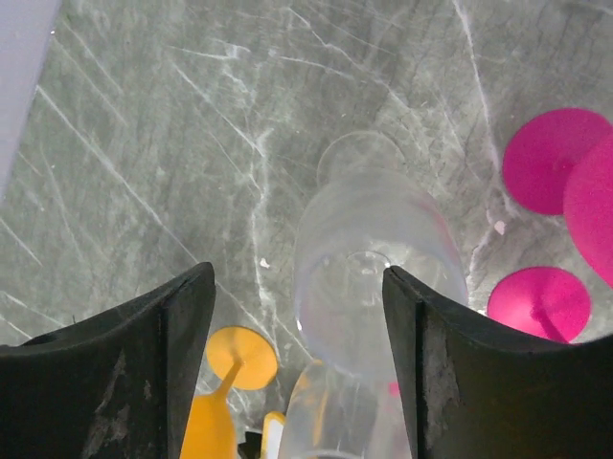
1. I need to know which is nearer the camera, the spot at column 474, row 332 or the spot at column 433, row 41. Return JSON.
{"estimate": "spot at column 474, row 332"}
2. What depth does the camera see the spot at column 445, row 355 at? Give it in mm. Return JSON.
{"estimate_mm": 86}
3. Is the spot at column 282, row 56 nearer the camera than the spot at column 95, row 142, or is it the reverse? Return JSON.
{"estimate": "spot at column 282, row 56"}
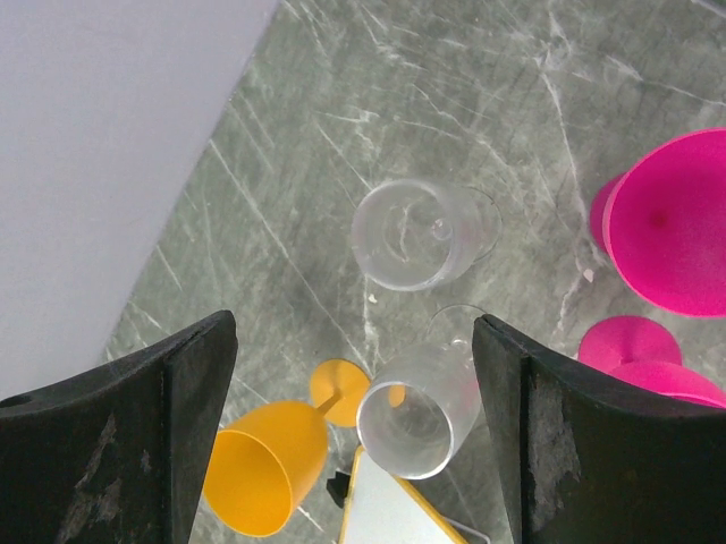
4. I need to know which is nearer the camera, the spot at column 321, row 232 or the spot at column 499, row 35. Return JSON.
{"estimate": "spot at column 499, row 35"}
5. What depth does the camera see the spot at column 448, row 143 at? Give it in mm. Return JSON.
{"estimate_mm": 391}
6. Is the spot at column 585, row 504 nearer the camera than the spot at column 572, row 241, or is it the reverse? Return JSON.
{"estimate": "spot at column 585, row 504"}
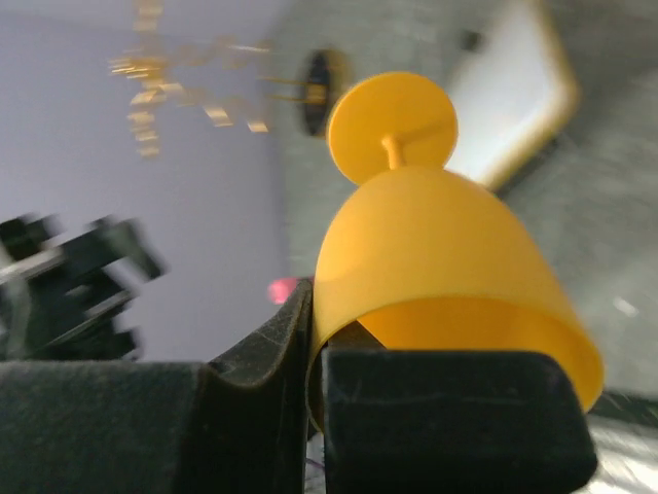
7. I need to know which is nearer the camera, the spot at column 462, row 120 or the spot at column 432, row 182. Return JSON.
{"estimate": "spot at column 432, row 182"}
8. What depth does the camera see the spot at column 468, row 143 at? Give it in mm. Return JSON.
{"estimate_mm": 328}
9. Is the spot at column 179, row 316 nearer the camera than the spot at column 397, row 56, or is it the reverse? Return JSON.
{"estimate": "spot at column 397, row 56"}
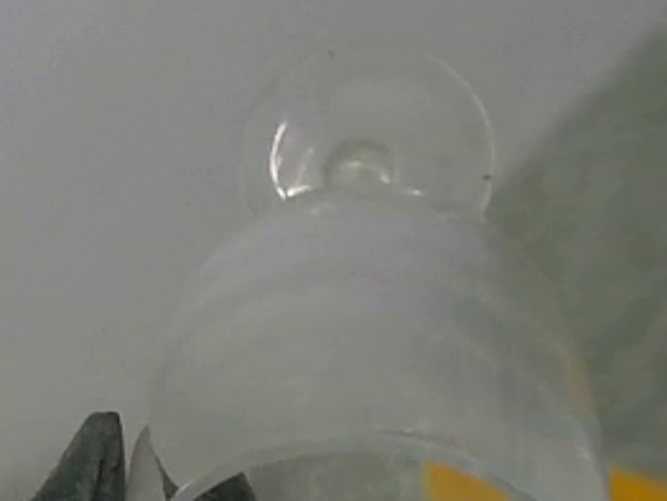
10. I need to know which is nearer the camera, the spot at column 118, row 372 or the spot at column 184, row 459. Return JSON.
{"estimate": "spot at column 184, row 459"}
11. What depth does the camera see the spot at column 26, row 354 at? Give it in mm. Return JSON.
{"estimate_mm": 618}
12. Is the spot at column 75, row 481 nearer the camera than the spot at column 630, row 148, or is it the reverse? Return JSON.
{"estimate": "spot at column 75, row 481"}
